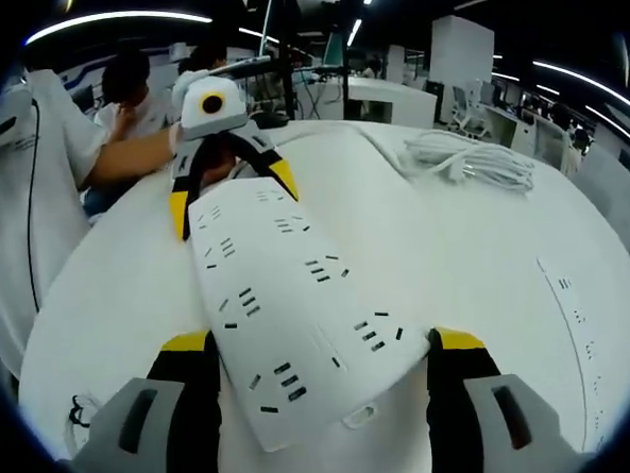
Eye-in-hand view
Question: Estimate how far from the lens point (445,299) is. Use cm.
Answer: 13.5 centimeters

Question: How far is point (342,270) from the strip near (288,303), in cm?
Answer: 3.7 centimeters

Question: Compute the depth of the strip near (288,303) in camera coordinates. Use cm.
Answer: 10.9 centimeters

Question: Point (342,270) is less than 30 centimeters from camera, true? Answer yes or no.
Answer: yes

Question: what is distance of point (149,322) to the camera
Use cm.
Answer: 12.7 centimeters

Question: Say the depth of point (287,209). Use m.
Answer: 0.172 meters

